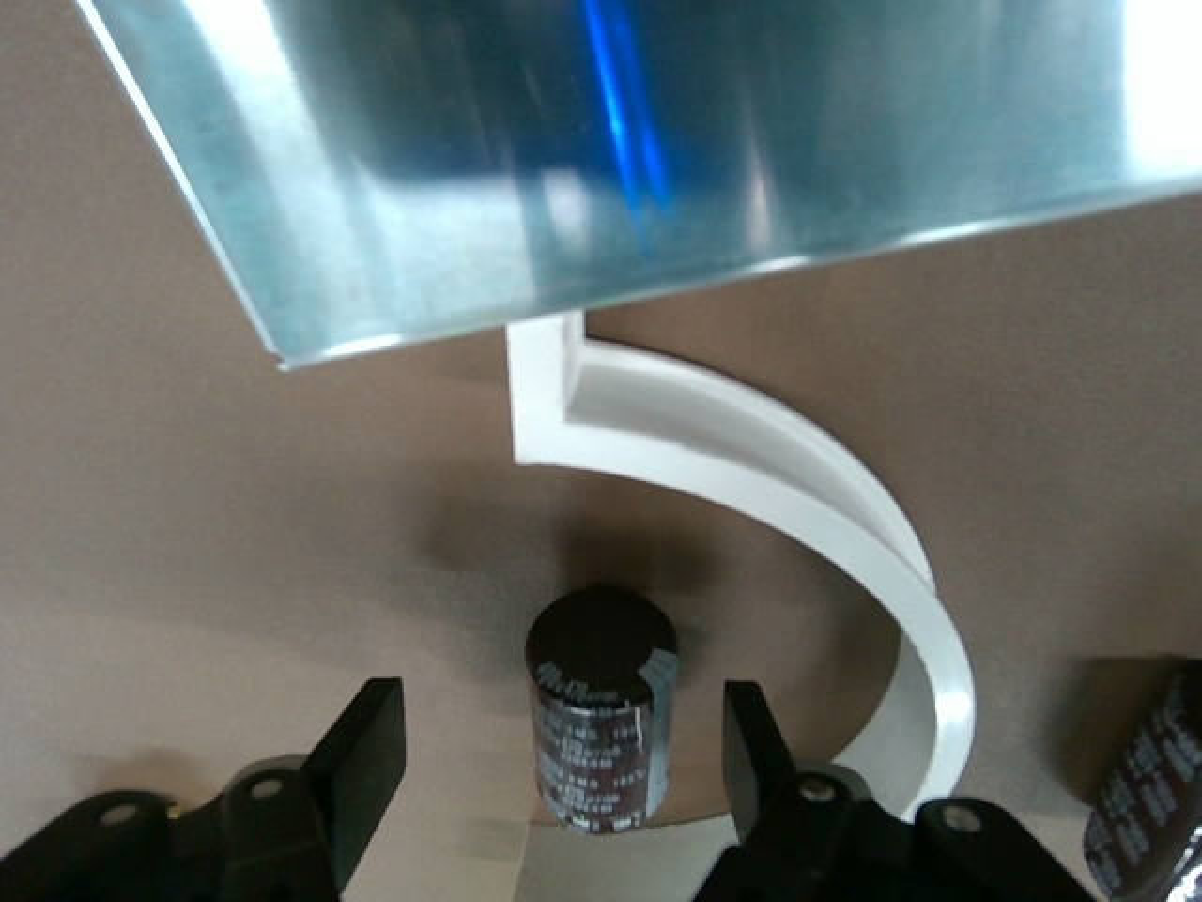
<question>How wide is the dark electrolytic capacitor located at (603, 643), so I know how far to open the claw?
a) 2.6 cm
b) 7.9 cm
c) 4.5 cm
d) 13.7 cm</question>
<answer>a</answer>
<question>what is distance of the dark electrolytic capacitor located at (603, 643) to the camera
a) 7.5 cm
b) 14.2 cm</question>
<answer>b</answer>
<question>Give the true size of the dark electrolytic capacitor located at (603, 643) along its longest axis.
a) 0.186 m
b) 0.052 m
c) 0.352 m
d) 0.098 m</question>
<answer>b</answer>
